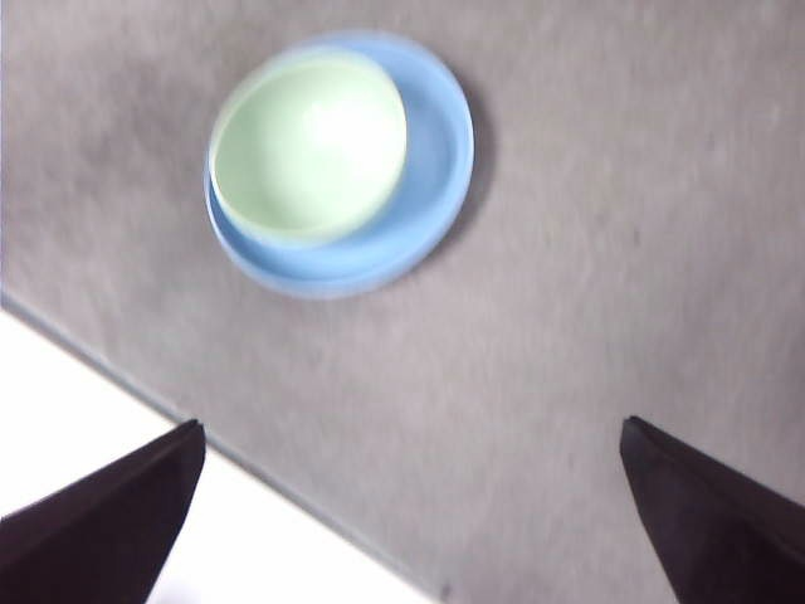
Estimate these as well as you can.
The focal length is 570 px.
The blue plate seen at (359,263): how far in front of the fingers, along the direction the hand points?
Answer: Approx. 276 millimeters
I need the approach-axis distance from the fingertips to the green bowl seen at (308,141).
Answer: Approx. 337 millimeters
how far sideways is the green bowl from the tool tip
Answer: Left by 78 millimeters
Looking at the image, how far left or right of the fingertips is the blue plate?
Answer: Left by 38 millimeters
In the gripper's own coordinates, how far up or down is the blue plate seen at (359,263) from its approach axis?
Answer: Down by 48 millimeters
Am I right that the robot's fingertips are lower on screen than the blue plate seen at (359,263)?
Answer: Yes
